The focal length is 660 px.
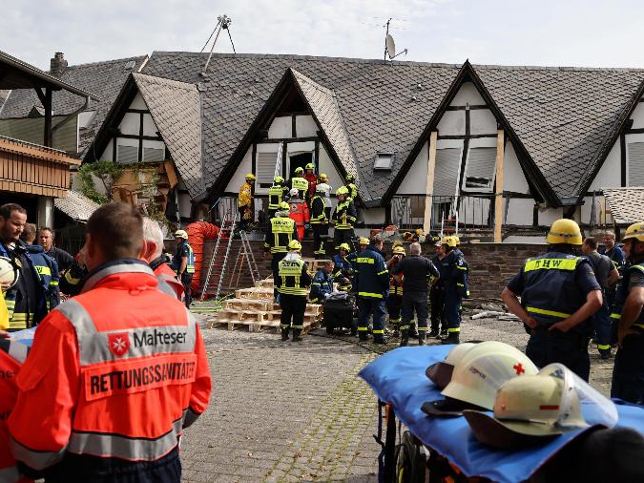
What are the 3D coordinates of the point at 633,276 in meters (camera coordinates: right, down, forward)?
(2.63, 0.29, 5.58)

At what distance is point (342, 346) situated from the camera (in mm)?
11771

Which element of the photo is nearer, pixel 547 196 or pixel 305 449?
pixel 305 449

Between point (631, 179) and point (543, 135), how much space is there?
11.2ft

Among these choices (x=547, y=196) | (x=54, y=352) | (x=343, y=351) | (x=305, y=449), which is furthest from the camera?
(x=547, y=196)

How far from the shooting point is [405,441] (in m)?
4.07

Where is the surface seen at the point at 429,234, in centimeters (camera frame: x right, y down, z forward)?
(316, -21, 1929)

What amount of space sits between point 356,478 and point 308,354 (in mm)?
5890

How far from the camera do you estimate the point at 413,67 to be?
27.5 meters

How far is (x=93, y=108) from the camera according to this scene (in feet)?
93.2

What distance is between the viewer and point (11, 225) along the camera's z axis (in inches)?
227

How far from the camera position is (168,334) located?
266 cm

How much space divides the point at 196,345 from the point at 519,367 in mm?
1482

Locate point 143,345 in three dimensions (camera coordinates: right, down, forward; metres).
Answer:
(-0.70, 0.40, 2.55)

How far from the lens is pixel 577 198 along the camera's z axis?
2010 centimetres

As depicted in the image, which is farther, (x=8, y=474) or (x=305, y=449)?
(x=305, y=449)

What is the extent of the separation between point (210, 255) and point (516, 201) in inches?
385

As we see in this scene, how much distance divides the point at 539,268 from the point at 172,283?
9.83ft

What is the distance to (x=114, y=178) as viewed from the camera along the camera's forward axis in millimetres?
23626

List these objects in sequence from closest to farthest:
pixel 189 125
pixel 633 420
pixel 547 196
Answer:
pixel 633 420 → pixel 547 196 → pixel 189 125

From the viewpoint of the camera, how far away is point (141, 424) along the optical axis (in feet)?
8.31

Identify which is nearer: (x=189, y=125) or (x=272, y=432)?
(x=272, y=432)

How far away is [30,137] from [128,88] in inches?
183
